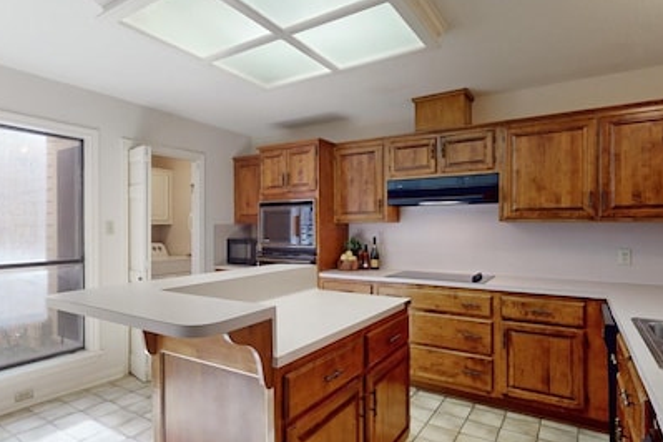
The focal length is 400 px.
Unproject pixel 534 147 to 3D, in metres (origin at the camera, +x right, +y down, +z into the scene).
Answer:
(1.49, -0.55, 3.16)

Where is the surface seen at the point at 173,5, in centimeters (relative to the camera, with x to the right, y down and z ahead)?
(-82, -111, 200)

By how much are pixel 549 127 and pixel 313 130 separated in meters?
2.34

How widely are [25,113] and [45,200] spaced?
0.68 metres

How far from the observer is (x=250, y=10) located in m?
1.99

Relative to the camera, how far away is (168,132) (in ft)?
12.8

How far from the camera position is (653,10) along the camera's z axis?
2.30 m

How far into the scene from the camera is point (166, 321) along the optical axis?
0.98m

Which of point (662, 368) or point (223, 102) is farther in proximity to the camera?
point (223, 102)

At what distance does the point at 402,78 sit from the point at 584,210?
1.60 m

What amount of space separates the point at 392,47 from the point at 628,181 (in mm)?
1843

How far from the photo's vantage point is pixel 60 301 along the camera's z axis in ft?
4.13

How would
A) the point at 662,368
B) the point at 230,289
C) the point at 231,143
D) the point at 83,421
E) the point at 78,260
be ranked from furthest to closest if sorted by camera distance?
the point at 231,143 > the point at 78,260 > the point at 83,421 > the point at 230,289 > the point at 662,368

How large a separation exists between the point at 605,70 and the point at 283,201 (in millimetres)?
2818

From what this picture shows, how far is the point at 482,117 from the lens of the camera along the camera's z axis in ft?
11.9

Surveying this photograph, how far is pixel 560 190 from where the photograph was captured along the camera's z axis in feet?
10.1

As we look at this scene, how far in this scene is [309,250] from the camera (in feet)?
12.8

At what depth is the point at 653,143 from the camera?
285 cm

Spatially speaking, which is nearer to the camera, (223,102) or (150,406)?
(150,406)

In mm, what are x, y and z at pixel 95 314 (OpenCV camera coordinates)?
(-714, 283, 1134)

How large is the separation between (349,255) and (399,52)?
77.6 inches

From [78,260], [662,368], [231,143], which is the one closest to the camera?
[662,368]

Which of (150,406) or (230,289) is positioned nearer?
(230,289)
